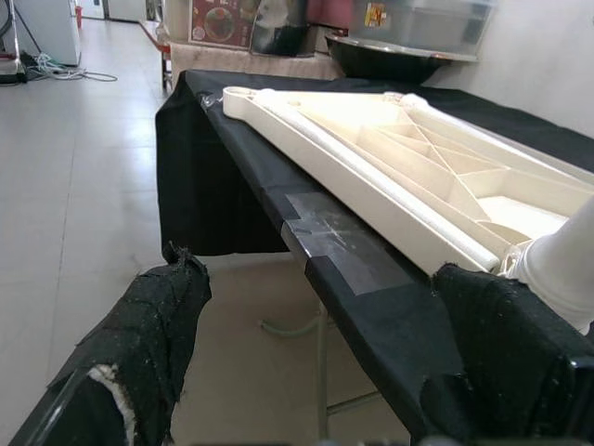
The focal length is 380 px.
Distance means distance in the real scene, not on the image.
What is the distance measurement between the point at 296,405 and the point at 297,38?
1.049m

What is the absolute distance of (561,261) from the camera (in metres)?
0.225

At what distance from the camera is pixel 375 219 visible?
0.354 metres

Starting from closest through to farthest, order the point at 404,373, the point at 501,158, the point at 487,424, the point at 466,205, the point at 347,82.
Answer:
the point at 487,424, the point at 404,373, the point at 466,205, the point at 501,158, the point at 347,82

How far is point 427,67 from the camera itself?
1.000m

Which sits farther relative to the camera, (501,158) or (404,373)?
(501,158)

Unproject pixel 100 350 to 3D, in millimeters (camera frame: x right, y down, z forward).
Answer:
(-33, 21, 63)

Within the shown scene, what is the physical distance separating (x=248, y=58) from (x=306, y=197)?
2.904 ft

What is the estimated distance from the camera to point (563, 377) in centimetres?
6.2

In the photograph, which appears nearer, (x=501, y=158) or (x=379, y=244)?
(x=379, y=244)

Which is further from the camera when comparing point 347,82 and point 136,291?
point 347,82

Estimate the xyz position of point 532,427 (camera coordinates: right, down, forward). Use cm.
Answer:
(4.1, 3.6, 6.7)

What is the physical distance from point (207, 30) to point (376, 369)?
43.43 inches

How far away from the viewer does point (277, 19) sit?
3.663 feet

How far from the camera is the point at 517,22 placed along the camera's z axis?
0.936 m

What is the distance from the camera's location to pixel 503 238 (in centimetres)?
30.3

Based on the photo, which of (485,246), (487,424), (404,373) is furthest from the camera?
(485,246)

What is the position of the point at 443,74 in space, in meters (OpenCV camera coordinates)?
(0.411, -0.434, 1.096)

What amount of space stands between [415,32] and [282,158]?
67.3 cm

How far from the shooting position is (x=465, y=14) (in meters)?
0.959

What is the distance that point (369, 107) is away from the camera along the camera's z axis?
67.1 centimetres

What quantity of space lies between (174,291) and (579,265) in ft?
0.748

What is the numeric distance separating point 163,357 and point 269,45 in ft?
3.954
